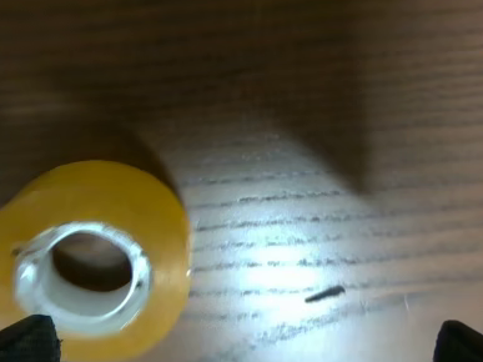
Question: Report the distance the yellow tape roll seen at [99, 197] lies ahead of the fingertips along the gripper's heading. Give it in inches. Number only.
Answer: 0.6

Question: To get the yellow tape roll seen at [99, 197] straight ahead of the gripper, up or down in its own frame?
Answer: up

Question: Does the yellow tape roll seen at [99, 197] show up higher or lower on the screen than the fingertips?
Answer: higher

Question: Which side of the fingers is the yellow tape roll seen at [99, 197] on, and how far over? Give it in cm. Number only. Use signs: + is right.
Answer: -3.4

